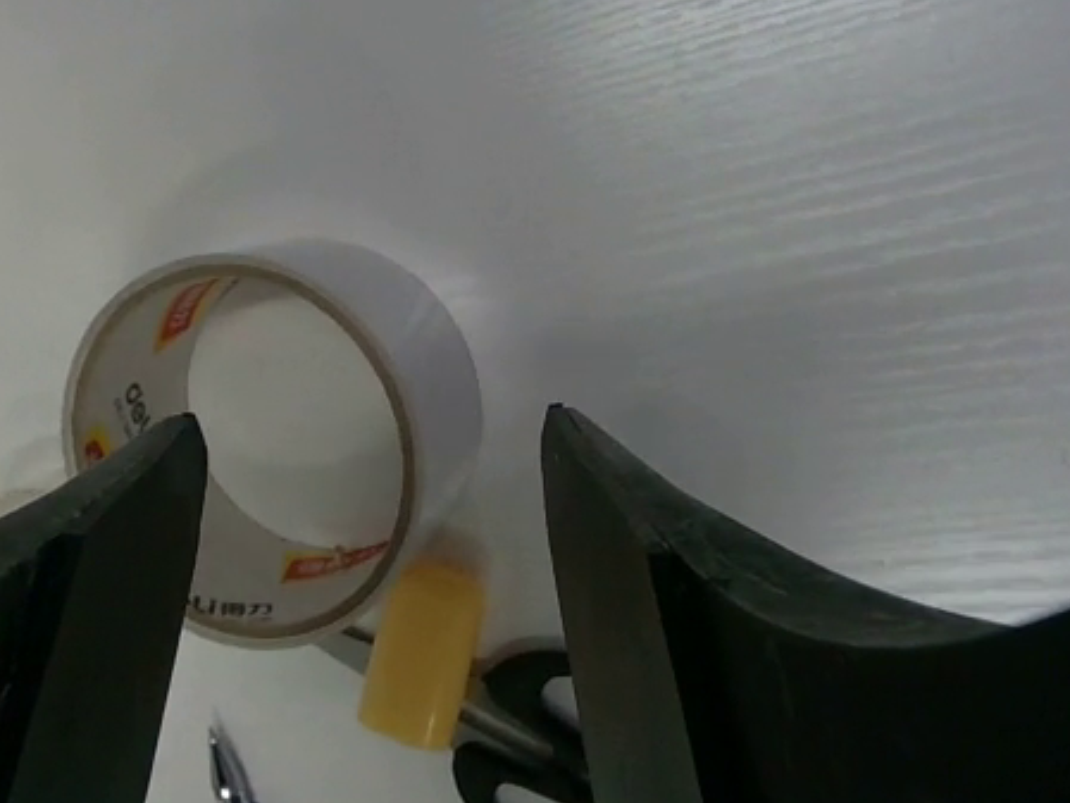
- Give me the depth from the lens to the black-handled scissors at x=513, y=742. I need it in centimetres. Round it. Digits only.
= 23
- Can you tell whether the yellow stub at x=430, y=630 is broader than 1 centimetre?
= Yes
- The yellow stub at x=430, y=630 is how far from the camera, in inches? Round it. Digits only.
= 9
